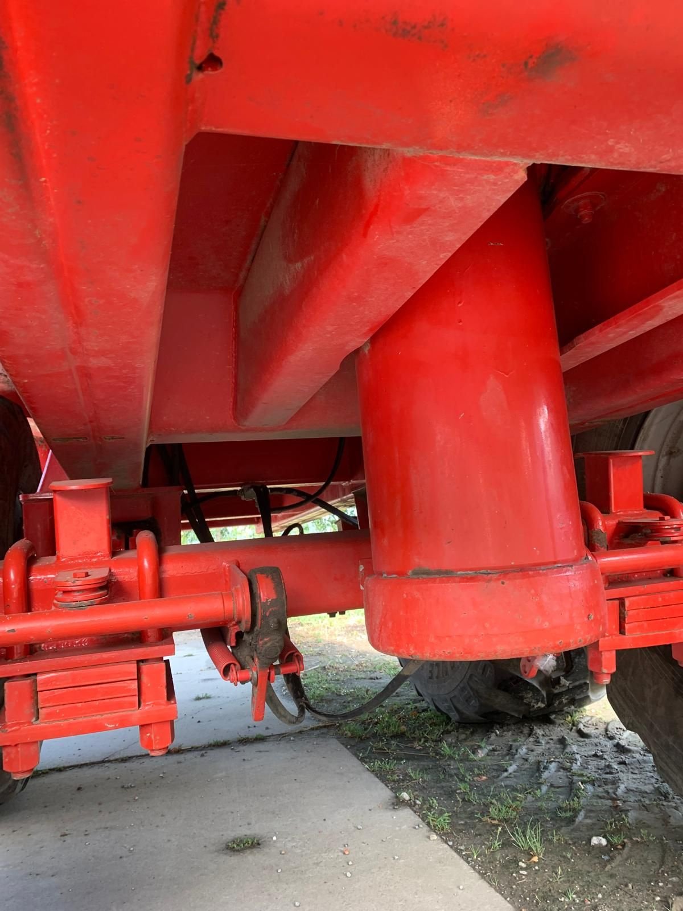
Can you tell how far the black rubber hose @ 357,712 is from the camera?
[A] 3412 mm
[B] 6802 mm
[C] 1711 mm
[D] 858 mm
[C] 1711 mm
distance camera pixel 34,126
[A] 1086 mm
[B] 709 mm
[B] 709 mm
What distance is there between the red hydraulic tipping cylinder @ 473,463 and the black rubber hose @ 357,712?
[A] 3166 mm
[B] 792 mm
[C] 1257 mm
[D] 1995 mm
[B] 792 mm
How long would a straight line from the red painted steel beam @ 348,261 to pixel 517,352 be?
[A] 314 mm
[B] 658 mm
[A] 314 mm
Could you estimate how far the red painted steel beam @ 348,261 is from the camera?
[A] 979 mm
[B] 254 mm
[C] 129 mm
[D] 499 mm
[A] 979 mm
ok so the red hydraulic tipping cylinder @ 473,463 and pixel 235,20, which one is further away from the camera in this shot
[A] pixel 235,20
[B] the red hydraulic tipping cylinder @ 473,463
[B] the red hydraulic tipping cylinder @ 473,463
What's the z-distance of pixel 37,704 from the camera?
[A] 785 mm
[B] 1182 mm
[B] 1182 mm
